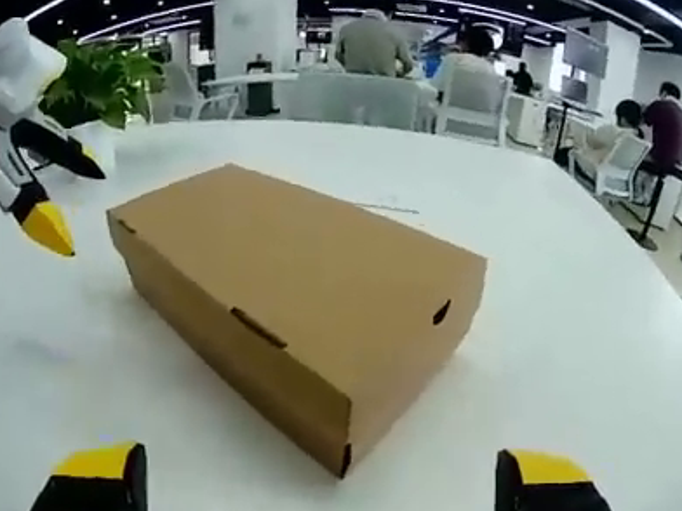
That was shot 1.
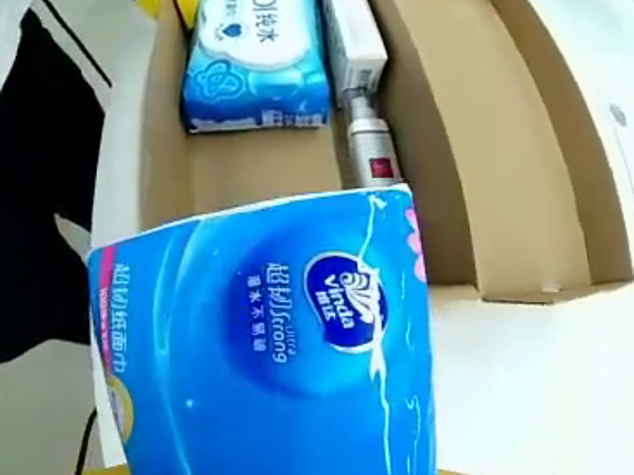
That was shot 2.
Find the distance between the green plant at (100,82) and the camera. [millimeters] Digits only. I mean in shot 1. 578
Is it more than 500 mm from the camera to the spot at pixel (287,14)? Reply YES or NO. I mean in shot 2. NO
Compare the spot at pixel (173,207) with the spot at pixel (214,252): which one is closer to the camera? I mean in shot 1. spot at pixel (214,252)
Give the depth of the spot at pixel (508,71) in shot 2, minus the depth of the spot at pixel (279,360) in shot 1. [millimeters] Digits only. 78
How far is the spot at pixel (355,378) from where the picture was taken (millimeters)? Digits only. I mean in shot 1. 151
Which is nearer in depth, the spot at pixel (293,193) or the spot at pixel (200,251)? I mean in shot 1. spot at pixel (200,251)
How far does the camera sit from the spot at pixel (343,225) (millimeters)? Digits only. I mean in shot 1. 274
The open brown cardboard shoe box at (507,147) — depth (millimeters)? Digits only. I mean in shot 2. 211
